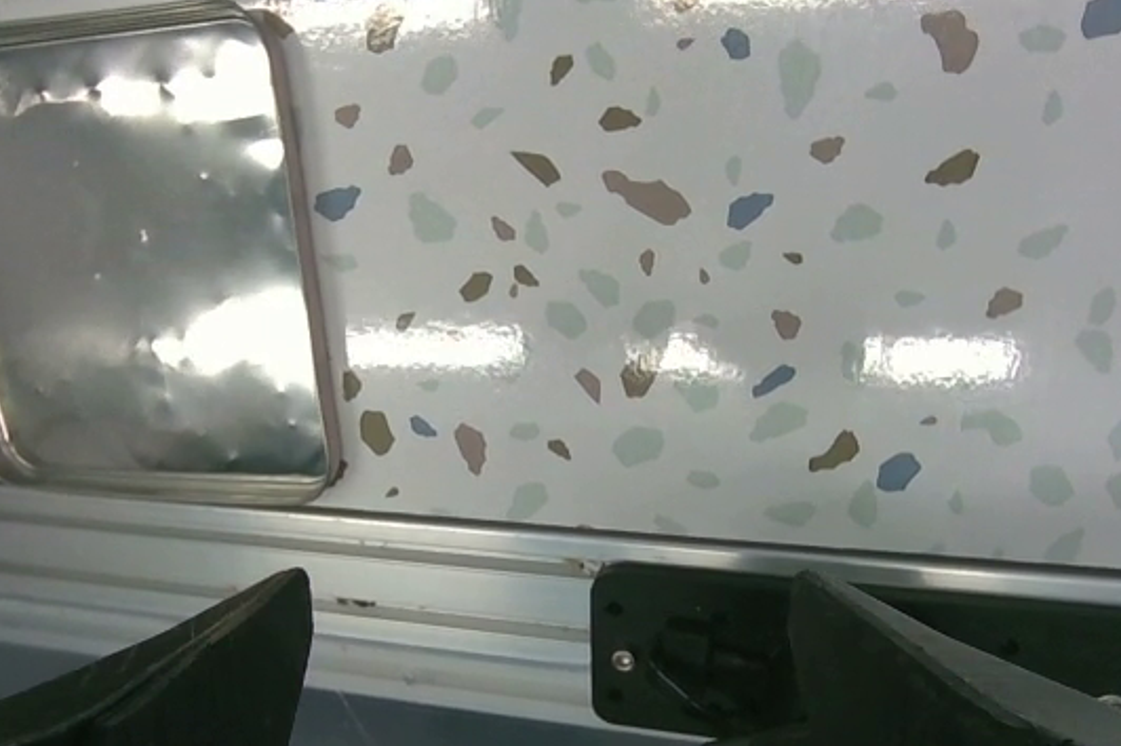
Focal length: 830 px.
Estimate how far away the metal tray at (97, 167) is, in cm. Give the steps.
Real span: about 19.0 cm
Edges: (68, 19), (133, 491)
Span in pixels = sqrt((133 - 68)^2 + (491 - 19)^2) = 476 px
Depth = focal length * real span / span in pixels = 830 * 19.0 / 476 = 33.1 cm
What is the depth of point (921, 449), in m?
0.283
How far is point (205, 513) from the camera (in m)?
0.371
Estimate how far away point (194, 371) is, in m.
0.346
